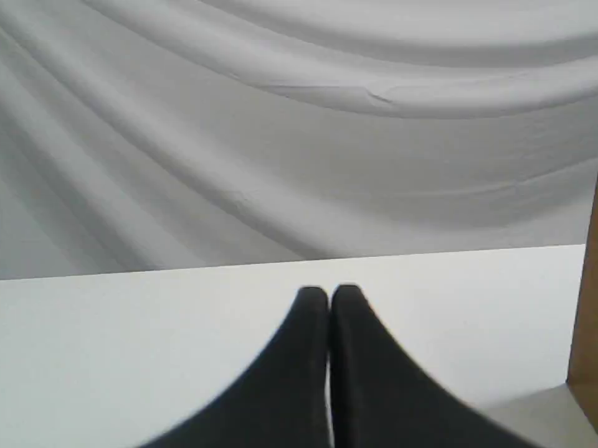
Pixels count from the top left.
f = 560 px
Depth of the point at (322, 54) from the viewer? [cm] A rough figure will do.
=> 109
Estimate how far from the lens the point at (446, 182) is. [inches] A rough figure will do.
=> 49
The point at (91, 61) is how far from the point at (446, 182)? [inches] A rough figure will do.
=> 31
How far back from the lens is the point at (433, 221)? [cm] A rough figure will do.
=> 131
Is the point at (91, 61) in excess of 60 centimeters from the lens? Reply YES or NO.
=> YES
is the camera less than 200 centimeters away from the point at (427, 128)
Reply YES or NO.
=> YES
